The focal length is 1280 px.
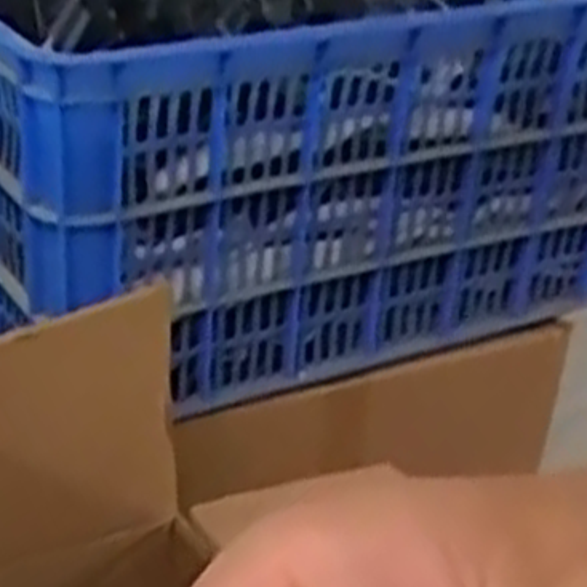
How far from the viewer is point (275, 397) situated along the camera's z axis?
3.359 ft

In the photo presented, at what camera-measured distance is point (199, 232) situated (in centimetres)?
91.9

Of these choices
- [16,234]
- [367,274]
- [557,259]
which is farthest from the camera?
[557,259]

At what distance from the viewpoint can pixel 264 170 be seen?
92.5 centimetres

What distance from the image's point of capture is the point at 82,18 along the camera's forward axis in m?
0.972

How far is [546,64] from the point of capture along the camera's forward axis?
103.0cm

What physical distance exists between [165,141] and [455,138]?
0.256 meters

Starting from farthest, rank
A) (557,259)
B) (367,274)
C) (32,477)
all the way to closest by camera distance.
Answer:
(557,259) > (367,274) > (32,477)

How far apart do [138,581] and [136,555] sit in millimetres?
24

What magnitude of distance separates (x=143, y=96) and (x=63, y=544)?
0.979 feet

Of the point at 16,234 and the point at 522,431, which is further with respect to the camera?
the point at 522,431

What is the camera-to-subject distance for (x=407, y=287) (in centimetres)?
105.4

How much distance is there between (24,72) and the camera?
0.841 m

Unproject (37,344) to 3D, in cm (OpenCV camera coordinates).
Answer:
(-15.4, 3.0, 76.5)

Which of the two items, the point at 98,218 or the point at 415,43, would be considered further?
the point at 415,43

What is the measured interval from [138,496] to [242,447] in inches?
5.79

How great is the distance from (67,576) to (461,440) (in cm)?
40.7

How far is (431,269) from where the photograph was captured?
1.062m

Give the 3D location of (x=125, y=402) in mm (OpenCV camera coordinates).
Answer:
(-110, 71, 833)

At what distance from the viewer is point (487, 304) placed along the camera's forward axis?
110.9 cm

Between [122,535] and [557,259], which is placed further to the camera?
[557,259]

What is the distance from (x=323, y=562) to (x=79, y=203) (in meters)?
0.700

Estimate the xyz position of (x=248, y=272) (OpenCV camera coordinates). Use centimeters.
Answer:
(-3.4, -1.5, 95.8)
